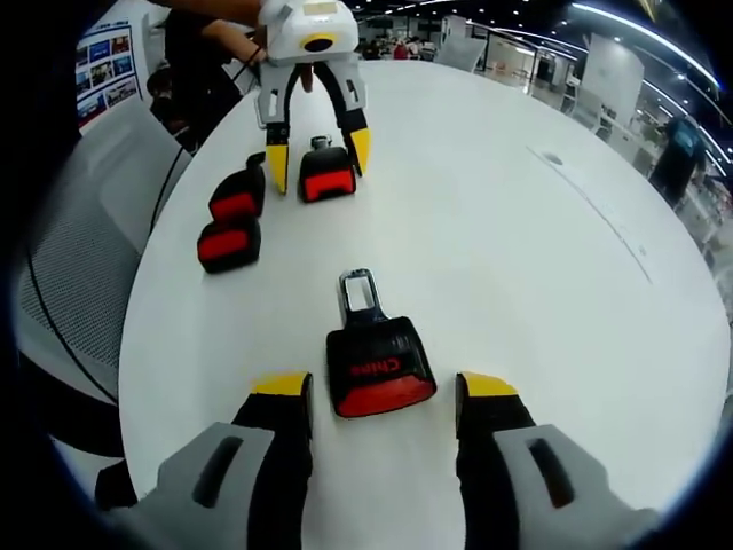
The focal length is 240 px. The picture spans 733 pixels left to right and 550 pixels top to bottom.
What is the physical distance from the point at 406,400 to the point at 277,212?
19.3 cm

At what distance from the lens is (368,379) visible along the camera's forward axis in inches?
3.76

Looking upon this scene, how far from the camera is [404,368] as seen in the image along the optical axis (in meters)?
0.098

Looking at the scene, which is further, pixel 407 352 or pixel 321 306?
pixel 321 306

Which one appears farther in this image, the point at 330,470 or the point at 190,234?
the point at 190,234

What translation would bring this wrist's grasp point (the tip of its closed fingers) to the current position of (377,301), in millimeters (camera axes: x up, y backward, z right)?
(42, -20, -3)

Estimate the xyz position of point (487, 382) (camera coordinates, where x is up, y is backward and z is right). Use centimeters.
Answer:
(-5.0, -9.1, 5.0)

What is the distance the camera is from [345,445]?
0.102m

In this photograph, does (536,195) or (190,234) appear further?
(536,195)

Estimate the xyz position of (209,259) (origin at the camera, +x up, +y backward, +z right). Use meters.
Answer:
(0.007, -0.152, -0.126)

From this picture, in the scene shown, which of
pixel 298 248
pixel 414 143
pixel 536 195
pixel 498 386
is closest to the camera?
pixel 498 386

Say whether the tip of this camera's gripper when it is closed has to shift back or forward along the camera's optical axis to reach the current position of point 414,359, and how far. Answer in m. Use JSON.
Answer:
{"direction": "back", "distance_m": 0.023}

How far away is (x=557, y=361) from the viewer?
0.121 m

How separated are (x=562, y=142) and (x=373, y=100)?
46.0 cm

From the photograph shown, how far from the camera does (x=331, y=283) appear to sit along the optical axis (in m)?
0.164

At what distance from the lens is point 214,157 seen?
0.320 meters

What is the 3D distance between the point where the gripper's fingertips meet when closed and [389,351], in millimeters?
31

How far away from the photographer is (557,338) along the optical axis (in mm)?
131

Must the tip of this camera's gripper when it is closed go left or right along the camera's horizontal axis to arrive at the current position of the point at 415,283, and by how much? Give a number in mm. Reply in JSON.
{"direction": "right", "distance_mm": 23}

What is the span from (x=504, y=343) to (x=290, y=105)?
63.5 centimetres

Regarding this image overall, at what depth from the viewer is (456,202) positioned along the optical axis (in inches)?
8.48

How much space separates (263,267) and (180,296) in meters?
0.086

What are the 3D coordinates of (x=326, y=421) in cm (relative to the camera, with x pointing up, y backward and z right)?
(-8.2, -11.0, -2.6)

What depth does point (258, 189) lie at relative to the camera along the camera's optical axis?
20.1 centimetres

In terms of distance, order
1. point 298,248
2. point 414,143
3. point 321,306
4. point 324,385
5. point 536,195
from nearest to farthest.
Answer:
point 324,385 < point 321,306 < point 298,248 < point 536,195 < point 414,143

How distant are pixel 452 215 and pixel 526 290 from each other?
0.091m

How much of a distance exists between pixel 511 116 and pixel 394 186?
0.493m
